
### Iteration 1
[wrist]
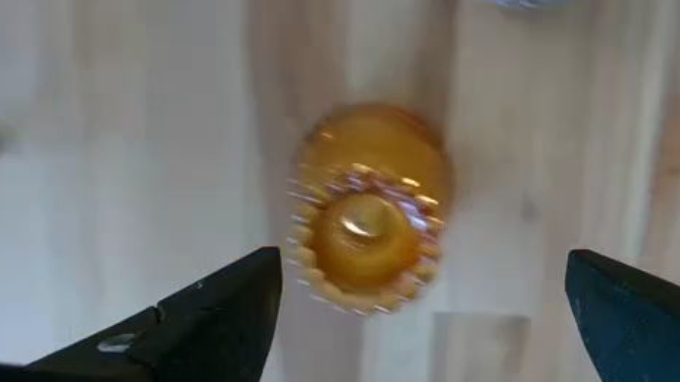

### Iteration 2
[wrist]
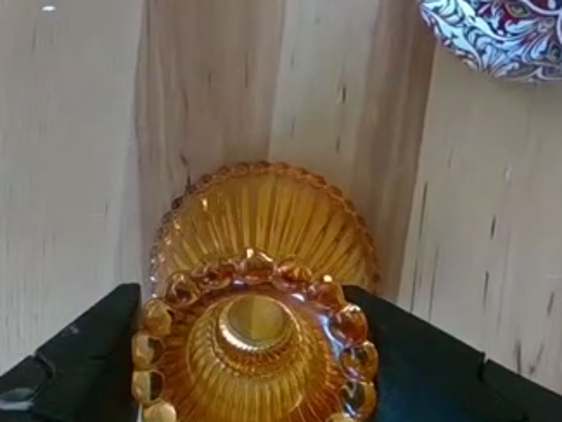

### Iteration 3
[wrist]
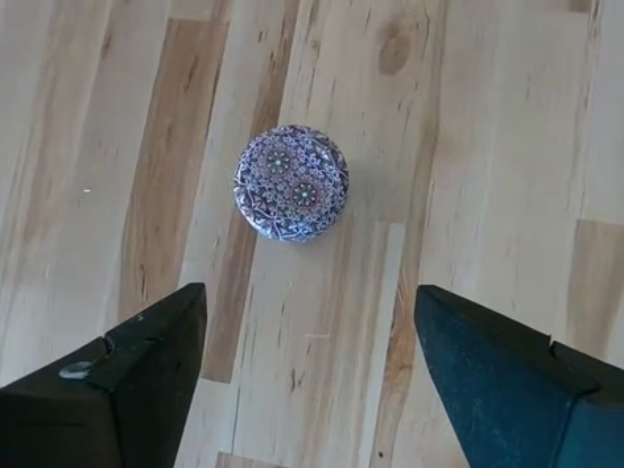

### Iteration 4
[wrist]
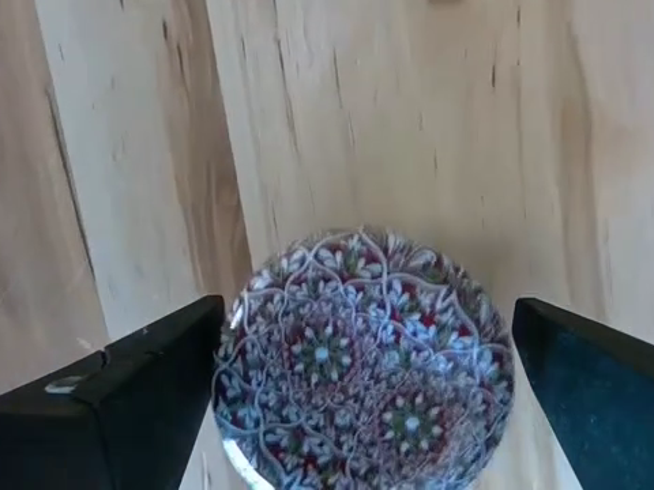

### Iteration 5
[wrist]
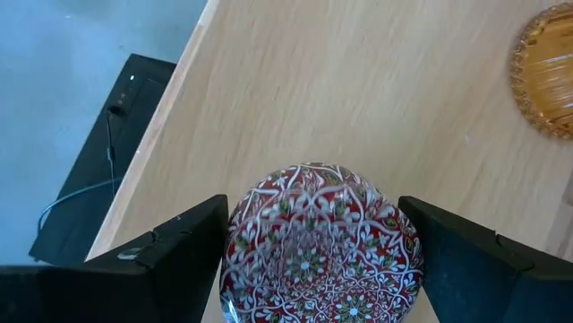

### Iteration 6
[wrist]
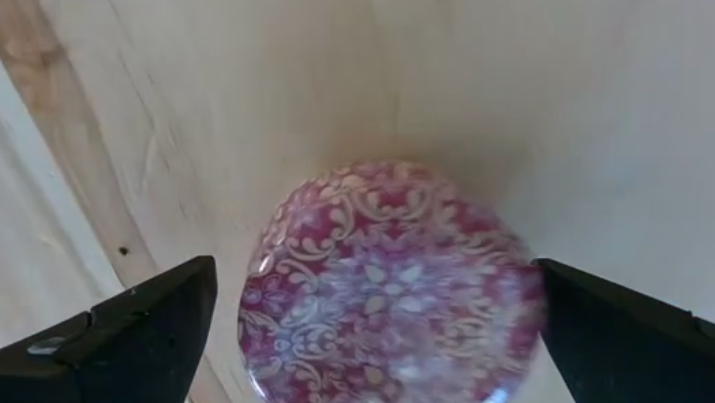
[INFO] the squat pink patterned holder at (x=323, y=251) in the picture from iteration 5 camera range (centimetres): 7.9
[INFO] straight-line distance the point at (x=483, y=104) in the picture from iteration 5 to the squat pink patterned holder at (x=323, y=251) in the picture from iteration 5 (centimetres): 11.6
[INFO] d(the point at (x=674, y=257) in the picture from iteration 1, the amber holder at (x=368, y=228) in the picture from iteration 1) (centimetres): 16.3
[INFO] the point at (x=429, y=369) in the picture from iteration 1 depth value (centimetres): 21.5
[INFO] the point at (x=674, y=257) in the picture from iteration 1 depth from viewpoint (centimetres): 19.6
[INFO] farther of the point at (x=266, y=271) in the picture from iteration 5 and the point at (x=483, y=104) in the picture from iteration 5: point at (x=483, y=104) in the picture from iteration 5
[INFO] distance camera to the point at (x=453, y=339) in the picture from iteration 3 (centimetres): 9.1
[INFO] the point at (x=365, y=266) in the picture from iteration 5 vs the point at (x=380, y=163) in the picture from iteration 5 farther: point at (x=380, y=163) in the picture from iteration 5
